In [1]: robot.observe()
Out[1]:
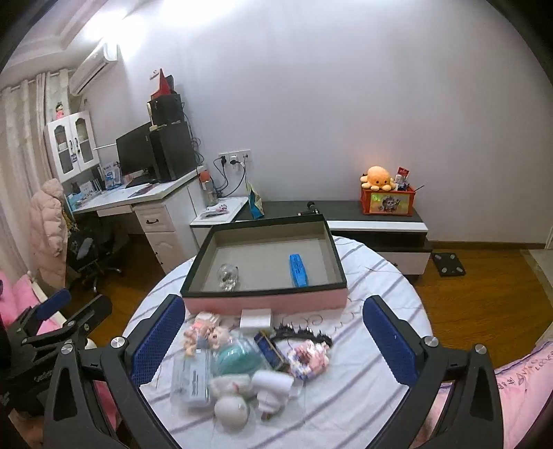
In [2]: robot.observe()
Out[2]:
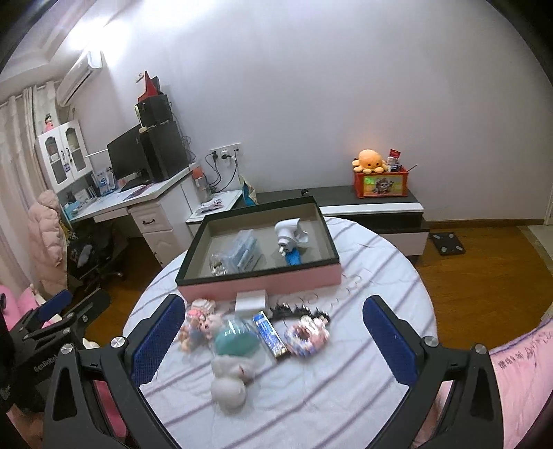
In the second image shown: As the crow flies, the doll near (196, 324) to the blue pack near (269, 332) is 0.108 m.
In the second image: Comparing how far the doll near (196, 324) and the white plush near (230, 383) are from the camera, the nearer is the white plush.
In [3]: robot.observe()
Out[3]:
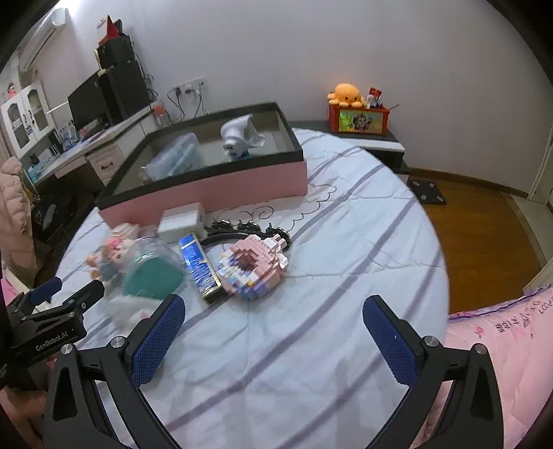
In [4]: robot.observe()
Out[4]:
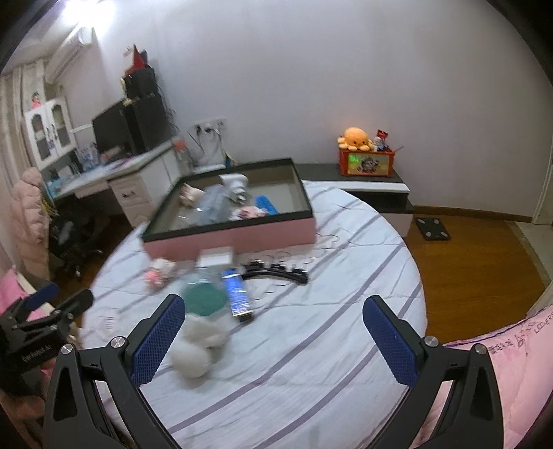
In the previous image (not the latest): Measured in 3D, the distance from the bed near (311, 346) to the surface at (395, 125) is 1.509 m.
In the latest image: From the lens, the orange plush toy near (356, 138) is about 1.030 m away.
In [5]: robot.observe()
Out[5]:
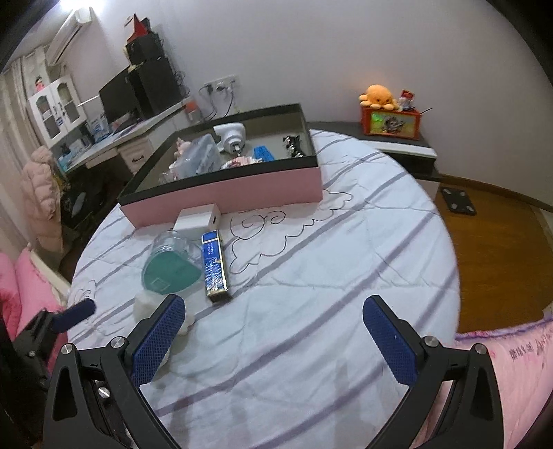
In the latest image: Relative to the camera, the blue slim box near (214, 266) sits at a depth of 0.193 m.
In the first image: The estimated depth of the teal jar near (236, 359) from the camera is 0.245 m.
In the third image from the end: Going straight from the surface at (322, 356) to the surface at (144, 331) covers 0.117 m.
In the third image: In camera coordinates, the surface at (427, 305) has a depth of 0.139 m.
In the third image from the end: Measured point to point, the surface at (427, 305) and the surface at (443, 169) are 1.800 m apart.
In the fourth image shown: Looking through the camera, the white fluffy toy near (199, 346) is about 0.181 m away.
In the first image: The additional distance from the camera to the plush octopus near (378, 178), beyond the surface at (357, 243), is 0.587 m.
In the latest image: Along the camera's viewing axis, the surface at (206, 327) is 0.165 m out.
